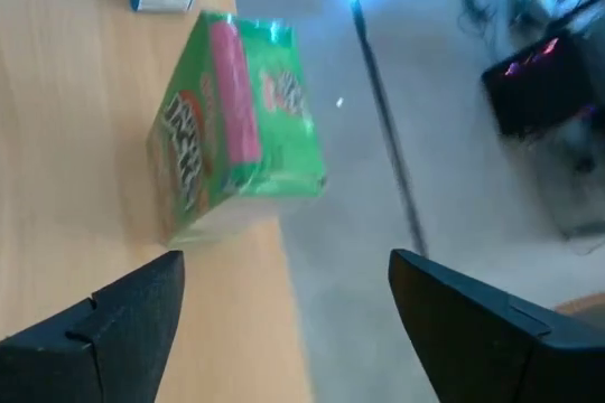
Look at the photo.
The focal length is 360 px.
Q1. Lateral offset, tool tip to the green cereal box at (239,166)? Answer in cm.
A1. 1.7 left

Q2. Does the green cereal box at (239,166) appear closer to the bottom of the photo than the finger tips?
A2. no

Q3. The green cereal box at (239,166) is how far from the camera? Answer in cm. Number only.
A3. 12.9

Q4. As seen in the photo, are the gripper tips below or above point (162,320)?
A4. above

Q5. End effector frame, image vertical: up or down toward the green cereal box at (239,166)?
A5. up

